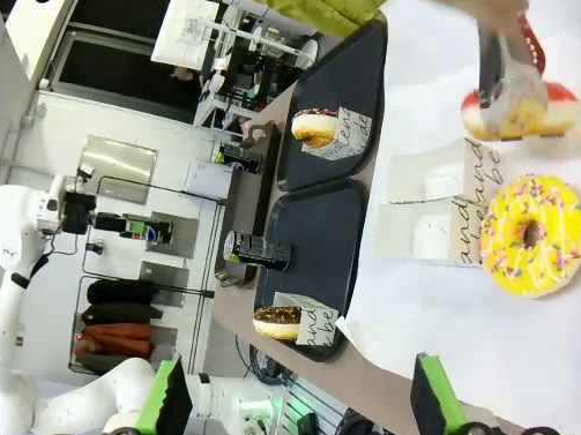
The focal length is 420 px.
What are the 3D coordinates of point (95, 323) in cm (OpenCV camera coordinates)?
(-191.2, 101.3, 372.7)

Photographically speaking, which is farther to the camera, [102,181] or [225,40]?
[102,181]

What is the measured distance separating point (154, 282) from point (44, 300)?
1137mm

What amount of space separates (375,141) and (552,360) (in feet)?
1.214

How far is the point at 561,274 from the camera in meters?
0.242

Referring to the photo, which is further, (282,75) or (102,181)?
(102,181)

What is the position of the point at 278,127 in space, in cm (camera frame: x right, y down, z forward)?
(-2.6, -20.4, 93.9)

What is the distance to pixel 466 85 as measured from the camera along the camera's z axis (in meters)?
0.386

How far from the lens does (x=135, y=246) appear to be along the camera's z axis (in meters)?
3.917

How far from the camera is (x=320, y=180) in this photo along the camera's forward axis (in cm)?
67.2

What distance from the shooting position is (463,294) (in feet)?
1.133

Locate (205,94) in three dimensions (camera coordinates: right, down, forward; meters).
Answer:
(-0.682, -1.005, 3.266)

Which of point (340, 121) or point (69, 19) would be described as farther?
point (69, 19)

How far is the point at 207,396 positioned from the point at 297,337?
0.542 metres

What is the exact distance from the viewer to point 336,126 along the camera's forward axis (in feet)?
1.828

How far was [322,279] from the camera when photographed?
1.948ft

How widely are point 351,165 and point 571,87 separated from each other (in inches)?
13.70

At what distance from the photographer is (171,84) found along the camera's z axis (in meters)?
4.040

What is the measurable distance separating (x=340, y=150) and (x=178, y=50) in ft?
7.727

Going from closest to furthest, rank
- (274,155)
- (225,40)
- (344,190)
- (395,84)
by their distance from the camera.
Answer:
(395,84)
(344,190)
(274,155)
(225,40)

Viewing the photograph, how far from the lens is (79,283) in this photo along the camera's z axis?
12.158 feet

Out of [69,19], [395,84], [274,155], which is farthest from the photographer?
[69,19]

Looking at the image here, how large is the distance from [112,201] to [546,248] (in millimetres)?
4058
